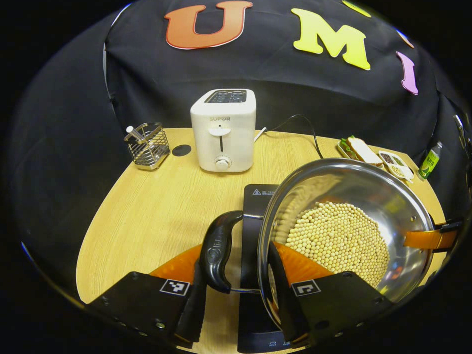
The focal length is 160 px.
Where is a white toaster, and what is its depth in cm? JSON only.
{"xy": [223, 110], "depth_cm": 23.3}
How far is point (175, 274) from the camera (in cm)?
7.7
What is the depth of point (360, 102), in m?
0.448
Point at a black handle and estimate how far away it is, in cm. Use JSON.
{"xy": [217, 243], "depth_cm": 10.8}
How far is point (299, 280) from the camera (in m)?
0.071
